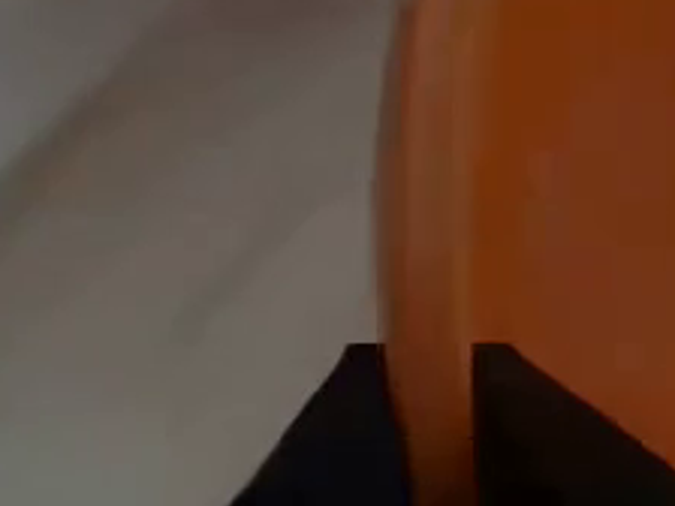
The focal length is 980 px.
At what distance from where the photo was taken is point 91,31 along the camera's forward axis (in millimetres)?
284

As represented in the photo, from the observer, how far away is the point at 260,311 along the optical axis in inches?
12.14

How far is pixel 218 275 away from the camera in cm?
30.2

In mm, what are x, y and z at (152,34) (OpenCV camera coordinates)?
(-56, -66, 293)

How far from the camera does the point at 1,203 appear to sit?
0.270m

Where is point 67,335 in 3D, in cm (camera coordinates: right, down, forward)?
(-7.7, 2.3, 27.9)

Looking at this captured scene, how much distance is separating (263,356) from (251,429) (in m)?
0.023

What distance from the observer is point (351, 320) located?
0.323 meters

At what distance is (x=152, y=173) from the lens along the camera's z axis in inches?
11.51

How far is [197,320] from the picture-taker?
29.8cm

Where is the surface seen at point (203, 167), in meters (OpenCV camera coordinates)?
(-0.041, -0.027, 0.301)

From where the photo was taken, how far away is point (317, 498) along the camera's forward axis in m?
0.070

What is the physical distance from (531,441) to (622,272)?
0.061 metres

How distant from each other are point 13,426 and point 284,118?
0.124 meters

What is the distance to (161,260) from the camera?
293 millimetres
